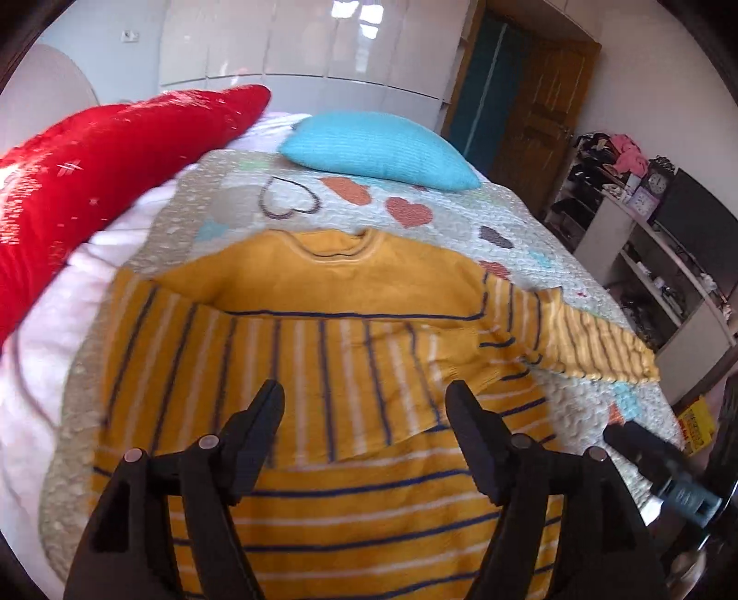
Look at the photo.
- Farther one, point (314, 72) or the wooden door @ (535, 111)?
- The wooden door @ (535, 111)
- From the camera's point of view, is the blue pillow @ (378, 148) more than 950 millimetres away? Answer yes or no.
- No
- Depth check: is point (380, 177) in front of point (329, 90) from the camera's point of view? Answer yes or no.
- Yes
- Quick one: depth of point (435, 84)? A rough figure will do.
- 1529 millimetres
